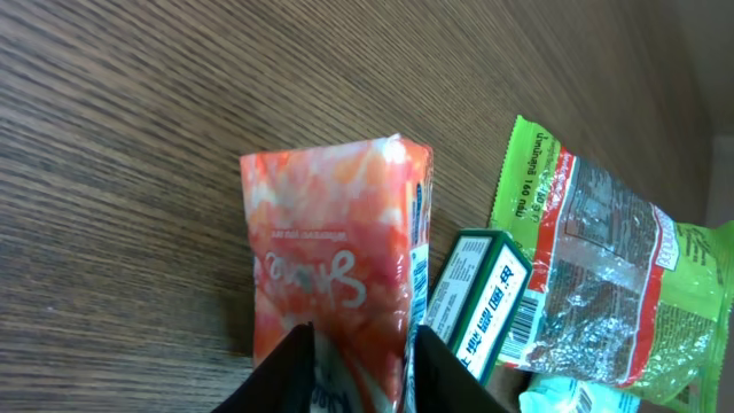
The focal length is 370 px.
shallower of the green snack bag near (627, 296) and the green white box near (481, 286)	The green white box.
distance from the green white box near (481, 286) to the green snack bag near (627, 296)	11 cm.
